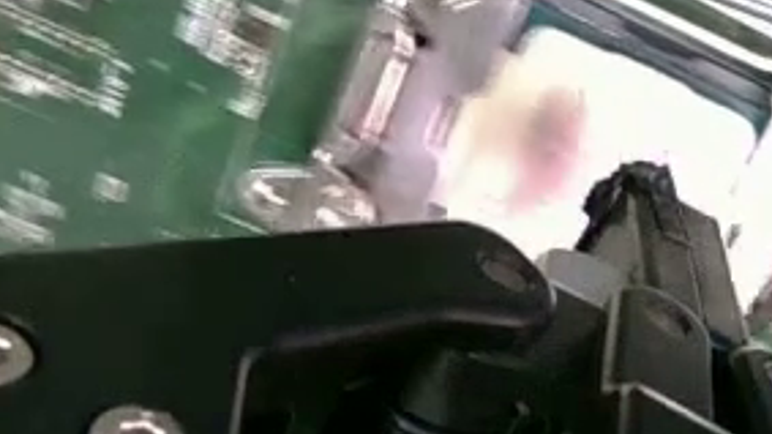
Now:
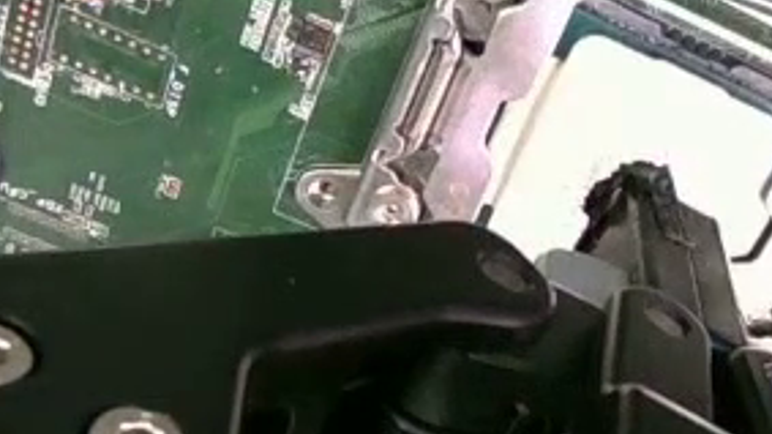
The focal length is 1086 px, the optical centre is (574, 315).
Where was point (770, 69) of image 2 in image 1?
[734, 64]
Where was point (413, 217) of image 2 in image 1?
[363, 219]
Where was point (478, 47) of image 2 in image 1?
[429, 42]
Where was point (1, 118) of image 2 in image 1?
out of view
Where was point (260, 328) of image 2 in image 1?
on the gripper
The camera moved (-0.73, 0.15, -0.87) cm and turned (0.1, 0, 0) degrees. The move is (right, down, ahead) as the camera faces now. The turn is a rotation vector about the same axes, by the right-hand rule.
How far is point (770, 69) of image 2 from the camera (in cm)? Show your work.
Match in image 1: (734, 64)
Lens distortion: small
Without the rotation = (734, 64) rotated by (-0.1, 0, 0) degrees = (734, 66)
Parallax in x = 734 - 770 = -36 px
Pixels from centre = 734 - 574 = 160 px
Depth = (focal length * move right - pixels from centre * move ahead) / parallax = (1086 * (-0.73) - 160 * (-0.87)) / (-36) = (-792.78 - (-139.2)) / (-36) = -653.58 / (-36) = 18.2 cm
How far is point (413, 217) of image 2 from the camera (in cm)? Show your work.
Match in image 1: (363, 219)
Lens distortion: small
Without the rotation = (363, 219) rotated by (-0.1, 0, 0) degrees = (363, 221)
Parallax in x = 363 - 413 = -50 px
Pixels from centre = 363 - 574 = -211 px
Depth = (focal length * move right - pixels from centre * move ahead) / parallax = (1086 * (-0.73) - (-211) * (-0.87)) / (-50) = (-792.78 - 183.57) / (-50) = -976.35 / (-50) = 19.5 cm
